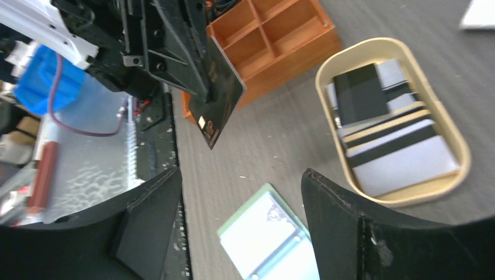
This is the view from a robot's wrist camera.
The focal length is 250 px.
With respect to the TCP, which is closer, the oval tan tray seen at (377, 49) or the black VIP credit card?
Answer: The black VIP credit card
